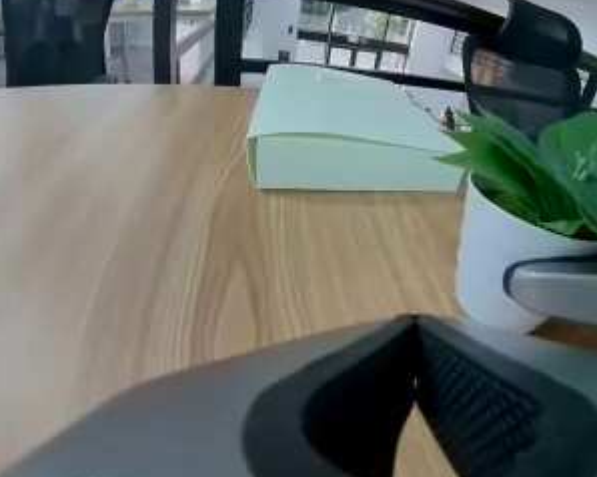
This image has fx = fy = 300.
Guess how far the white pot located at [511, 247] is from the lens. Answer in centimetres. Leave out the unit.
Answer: 13.7
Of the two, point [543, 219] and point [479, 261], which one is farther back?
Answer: point [479, 261]
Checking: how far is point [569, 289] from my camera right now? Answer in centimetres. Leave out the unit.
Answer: 11.2
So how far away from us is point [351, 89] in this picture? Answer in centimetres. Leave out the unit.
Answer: 41.3
